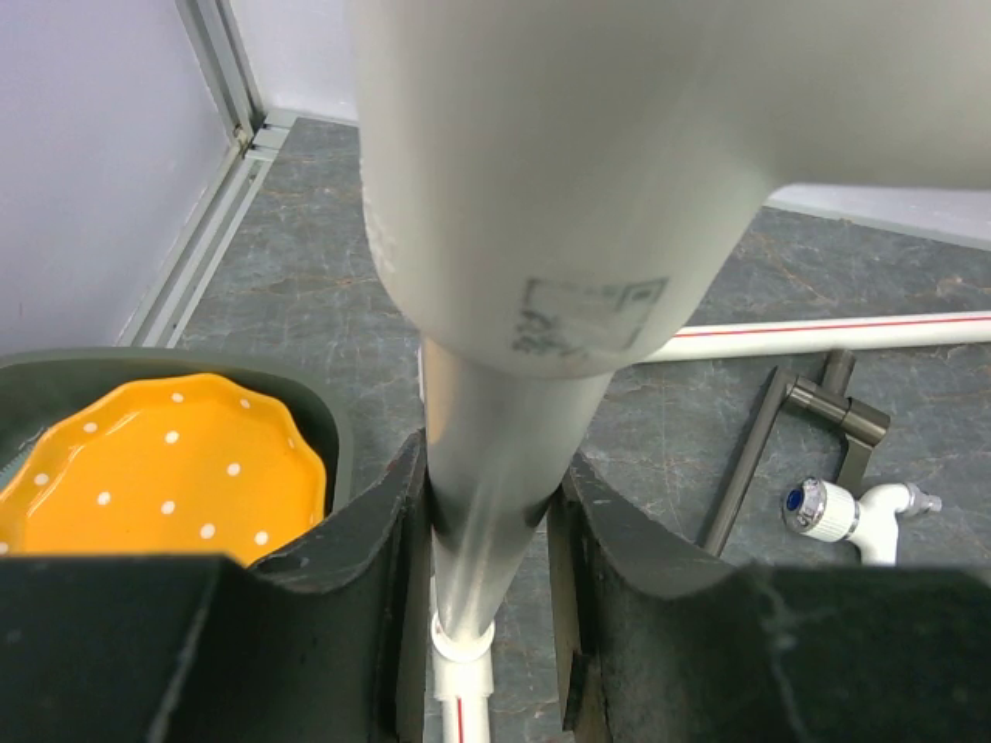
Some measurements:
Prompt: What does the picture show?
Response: A dark gripper is around a white tube above a grey stone-look surface, with a dotted yellow-orange item in a dark green container on the left and a white tap, a dark metal fitting and a white pipe with a red stripe on the right.

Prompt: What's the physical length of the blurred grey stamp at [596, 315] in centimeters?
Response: ~1.3 centimeters.

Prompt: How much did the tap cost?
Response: Can't tell from the photo.

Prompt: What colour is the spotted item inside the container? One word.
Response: Orange

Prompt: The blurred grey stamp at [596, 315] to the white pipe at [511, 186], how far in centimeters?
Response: ~1.7 centimeters.

